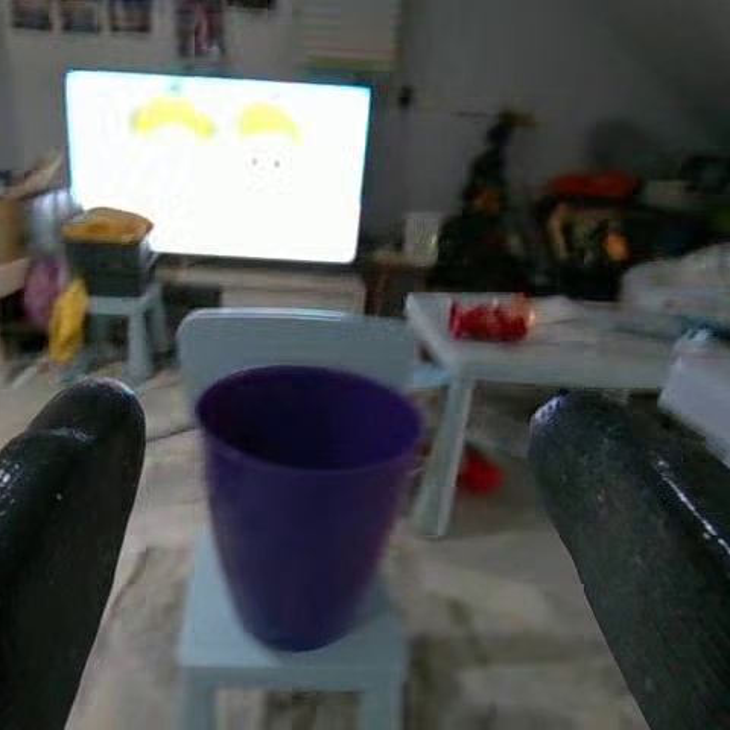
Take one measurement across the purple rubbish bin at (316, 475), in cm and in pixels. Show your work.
Actual size ≈ 37.0 cm
Opposite edges: (301, 367), (339, 636)
Size in pixels = √((339 - 301)² + (636 - 367)²) = 272 px
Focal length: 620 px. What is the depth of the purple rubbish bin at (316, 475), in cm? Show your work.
Depth = focal length · actual size / size in pixels = 620 · 37.0 / 272 = 84.3 cm
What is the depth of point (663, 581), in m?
0.069
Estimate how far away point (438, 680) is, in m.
1.103
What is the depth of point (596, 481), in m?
0.083
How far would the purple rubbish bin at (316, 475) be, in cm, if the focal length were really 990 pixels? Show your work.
Depth = focal length · actual size / size in pixels = 990 · 37.0 / 272 = 134.7 cm
